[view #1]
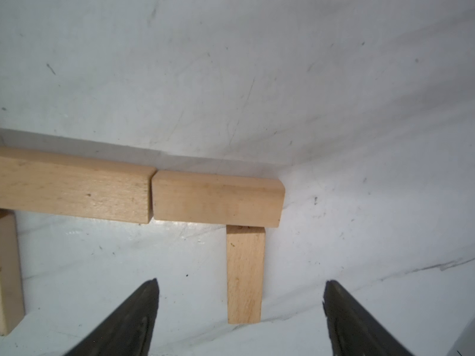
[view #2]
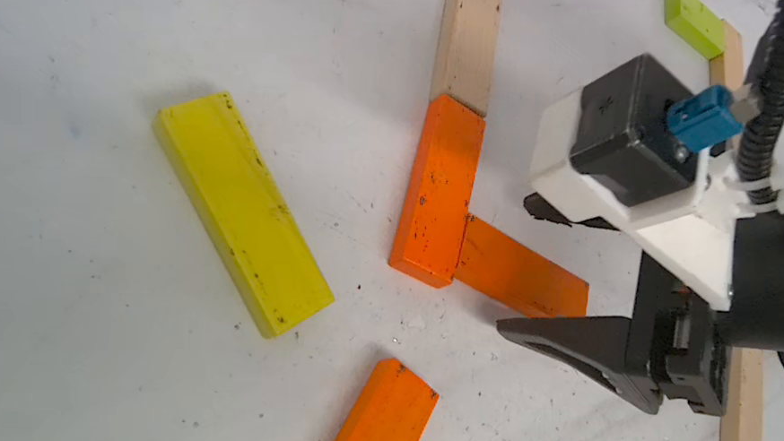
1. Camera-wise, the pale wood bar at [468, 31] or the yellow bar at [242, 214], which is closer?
Should be the yellow bar.
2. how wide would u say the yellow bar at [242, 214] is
Best guess: 30 mm.
